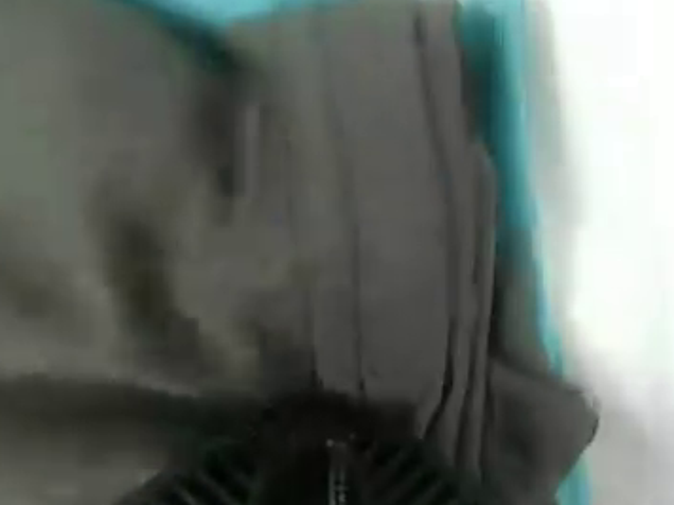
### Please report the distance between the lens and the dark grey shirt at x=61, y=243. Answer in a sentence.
Along the camera's viewing axis, the dark grey shirt at x=61, y=243 is 110 mm out.

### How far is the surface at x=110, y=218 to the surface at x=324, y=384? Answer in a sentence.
The straight-line distance between the surface at x=110, y=218 and the surface at x=324, y=384 is 35 mm.

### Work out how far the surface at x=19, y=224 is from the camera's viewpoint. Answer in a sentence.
As far as I can tell, the surface at x=19, y=224 is 110 mm from the camera.

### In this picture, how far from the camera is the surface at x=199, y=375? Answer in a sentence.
The surface at x=199, y=375 appears at a camera distance of 115 mm.

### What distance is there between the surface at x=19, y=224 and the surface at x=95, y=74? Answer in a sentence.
From the surface at x=19, y=224 to the surface at x=95, y=74 it is 21 mm.

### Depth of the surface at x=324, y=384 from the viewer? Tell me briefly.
The surface at x=324, y=384 is at a depth of 116 mm.

